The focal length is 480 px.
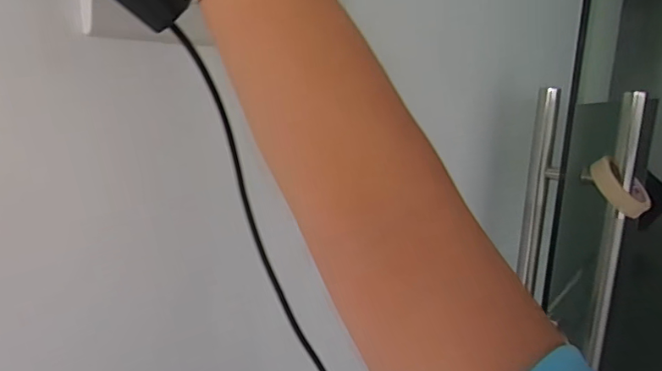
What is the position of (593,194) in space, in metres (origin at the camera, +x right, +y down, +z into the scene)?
(0.432, 0.015, 0.777)

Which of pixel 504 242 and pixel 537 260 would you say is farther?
pixel 504 242

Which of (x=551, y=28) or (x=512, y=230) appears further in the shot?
(x=512, y=230)

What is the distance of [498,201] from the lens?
40.53 inches

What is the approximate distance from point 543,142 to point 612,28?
935 mm

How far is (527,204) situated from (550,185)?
5.9 cm

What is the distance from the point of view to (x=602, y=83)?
1495mm

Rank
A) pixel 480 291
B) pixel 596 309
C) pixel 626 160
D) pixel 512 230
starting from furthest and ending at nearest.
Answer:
1. pixel 512 230
2. pixel 596 309
3. pixel 626 160
4. pixel 480 291

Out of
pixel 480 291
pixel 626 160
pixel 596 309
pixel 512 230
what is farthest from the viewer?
pixel 512 230

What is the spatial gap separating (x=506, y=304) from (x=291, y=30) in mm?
170

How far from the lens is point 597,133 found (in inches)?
30.57

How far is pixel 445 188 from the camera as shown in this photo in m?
0.250

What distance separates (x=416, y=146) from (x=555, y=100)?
0.679 meters

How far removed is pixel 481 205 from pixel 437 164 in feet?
2.883

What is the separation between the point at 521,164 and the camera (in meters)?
0.913

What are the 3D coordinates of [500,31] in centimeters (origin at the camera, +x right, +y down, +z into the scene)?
(33.0, -29.9, 92.9)

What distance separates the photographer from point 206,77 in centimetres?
28.6

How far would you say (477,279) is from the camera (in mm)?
234

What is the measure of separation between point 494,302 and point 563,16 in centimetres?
69.8

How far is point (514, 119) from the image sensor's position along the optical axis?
0.917m

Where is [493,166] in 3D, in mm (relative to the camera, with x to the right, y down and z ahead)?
(342, -41, 1004)

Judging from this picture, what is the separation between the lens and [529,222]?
880 mm
